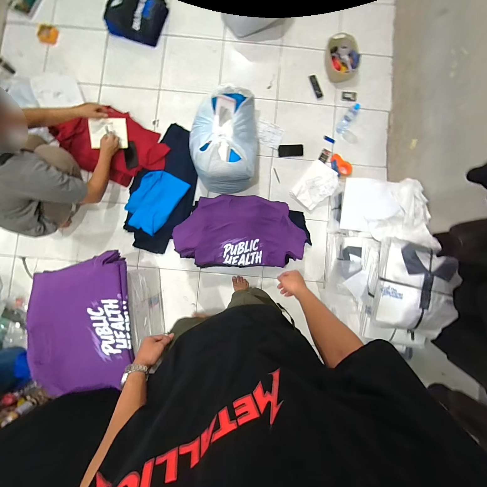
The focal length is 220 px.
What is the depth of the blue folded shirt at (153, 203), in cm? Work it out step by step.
Edge pixels: (171, 174), (135, 229)
Actual span ≈ 40.3 cm
Apparent span = √((171 − 135)² + (229 − 174)²) = 66 px
Distance = focal length × actual span / apparent span = 220 × 40.3 / 66 = 134.3 cm
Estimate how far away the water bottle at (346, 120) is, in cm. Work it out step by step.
Edge pixels: (359, 103), (337, 133)
Actual span ≈ 22.8 cm
Apparent span = √((359 − 337)² + (133 − 103)²) = 37 px
Distance = focal length × actual span / apparent span = 220 × 22.8 / 37 = 135.6 cm
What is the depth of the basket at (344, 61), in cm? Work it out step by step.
Edge pixels: (342, 32), (341, 82)
Actual span ≈ 32.2 cm
Apparent span = √((342 − 341)² + (82 − 32)²) = 50 px
Distance = focal length × actual span / apparent span = 220 × 32.2 / 50 = 141.7 cm
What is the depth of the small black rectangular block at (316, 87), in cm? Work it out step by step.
Edge pixels: (311, 74), (320, 99)
Actual span ≈ 17.7 cm
Apparent span = √((320 − 311)² + (99 − 74)²) = 27 px
Distance = focal length × actual span / apparent span = 220 × 17.7 / 27 = 144.2 cm
